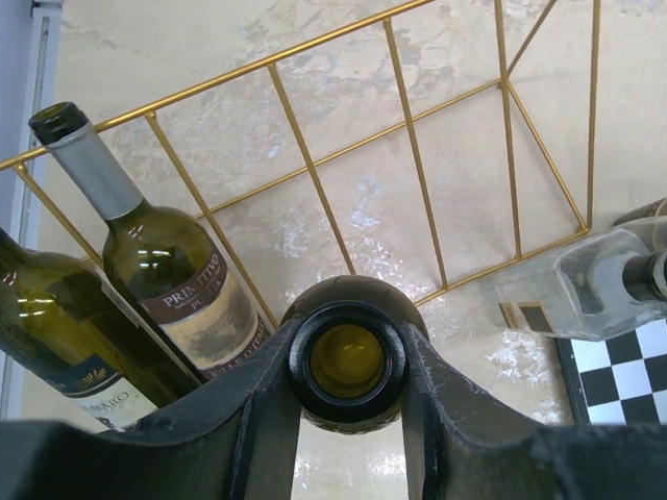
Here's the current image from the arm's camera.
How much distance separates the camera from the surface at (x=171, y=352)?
Its depth is about 0.404 m.
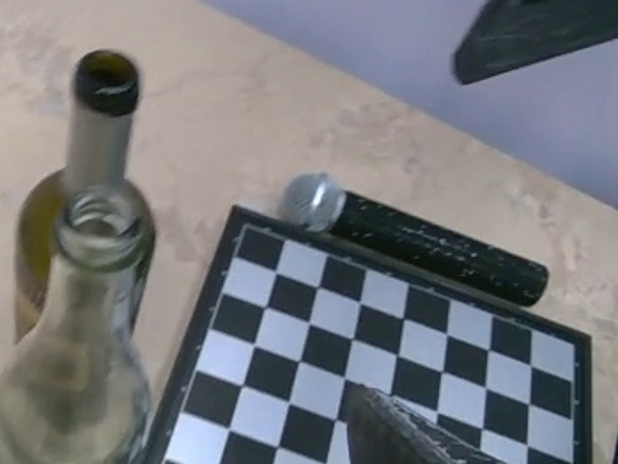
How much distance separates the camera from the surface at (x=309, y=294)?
Its depth is about 0.608 m.
